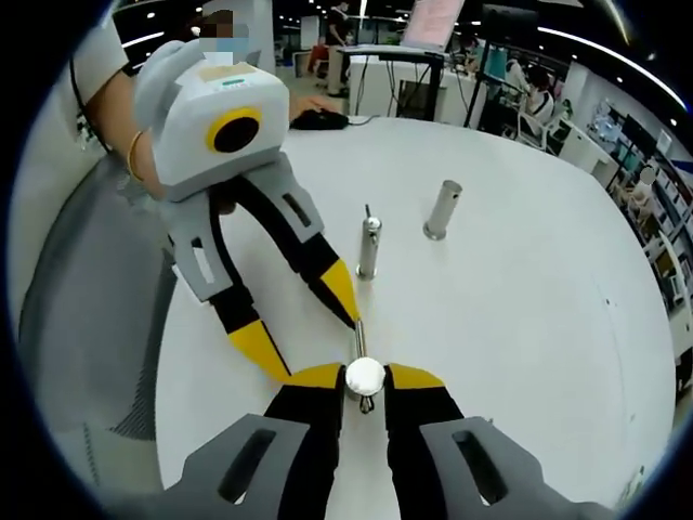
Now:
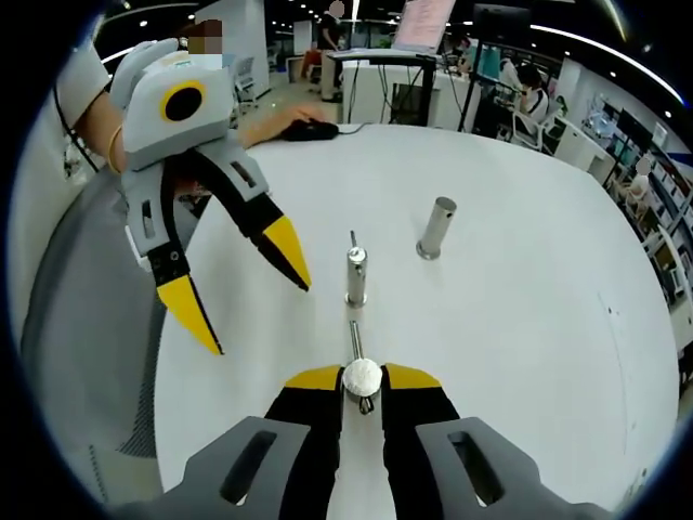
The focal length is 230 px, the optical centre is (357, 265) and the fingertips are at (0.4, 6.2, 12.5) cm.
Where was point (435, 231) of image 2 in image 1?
[442, 212]
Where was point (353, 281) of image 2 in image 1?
[366, 250]
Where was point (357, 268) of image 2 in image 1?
[372, 235]
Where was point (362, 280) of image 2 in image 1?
[374, 249]
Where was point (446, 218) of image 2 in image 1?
[452, 199]
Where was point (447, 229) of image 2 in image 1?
[453, 210]
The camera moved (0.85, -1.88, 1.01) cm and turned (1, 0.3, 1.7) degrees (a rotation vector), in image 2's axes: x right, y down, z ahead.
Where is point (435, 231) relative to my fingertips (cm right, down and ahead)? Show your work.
In image 1: (442, 212)
Lens distortion: too large to triangulate
Estimated depth ≈ 19.5 cm
Right of the camera ≈ 7.0 cm
Down from the camera ≈ -3.0 cm
Offset = (right, down, depth) - fingertips = (7.0, -3.0, 19.5) - (0.4, 6.2, 12.5) = (6.6, -9.2, 7.0) cm
Is that point where the fingertips would close? no
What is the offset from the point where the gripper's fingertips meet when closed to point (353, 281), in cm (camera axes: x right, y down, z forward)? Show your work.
In image 1: (366, 250)
Lens distortion: small
Without the rotation = (366, 250) rotated by (-1, -0.3, -1.7) degrees = (364, 254)
Shift in y = 254 - 281 = -27 px
Pixels from centre = 254 - 265 = -11 px
Depth = (focal length × move down - pixels from centre × move ahead) / shift = (230 × (-1.88) - (-11) × 1.01) / (-27) = (-432.4 - (-11.11)) / (-27) = -421.29 / (-27) = 15.6 cm
Right of the camera = (x - centre x) × depth / focal length = (353 - 357) × 15.6 / 230 = -0.3 cm
Down from the camera = (y - centre y) × depth / focal length = (281 - 265) × 15.6 / 230 = 1.1 cm
Offset = (right, down, depth) - fingertips = (-0.3, 1.1, 15.6) - (0.4, 6.2, 12.5) = (-0.7, -5.1, 3.1) cm
Is that point where the fingertips would close? no
